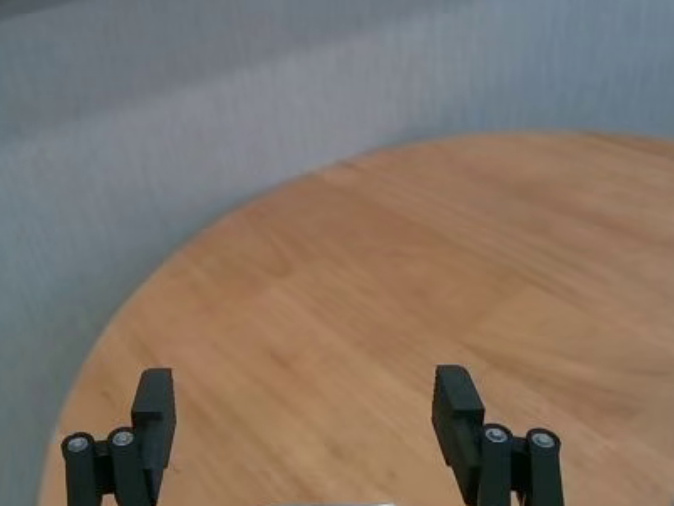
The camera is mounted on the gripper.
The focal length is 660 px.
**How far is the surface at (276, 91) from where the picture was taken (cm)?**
56.4 cm.

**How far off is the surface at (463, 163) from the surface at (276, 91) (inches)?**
The distance is about 7.0 in.

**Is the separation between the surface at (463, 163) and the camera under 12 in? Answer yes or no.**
no

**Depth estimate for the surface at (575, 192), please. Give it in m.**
Close to 0.542 m.

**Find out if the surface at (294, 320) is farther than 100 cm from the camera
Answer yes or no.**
no

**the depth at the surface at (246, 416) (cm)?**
Roughly 40.2 cm from the viewpoint.

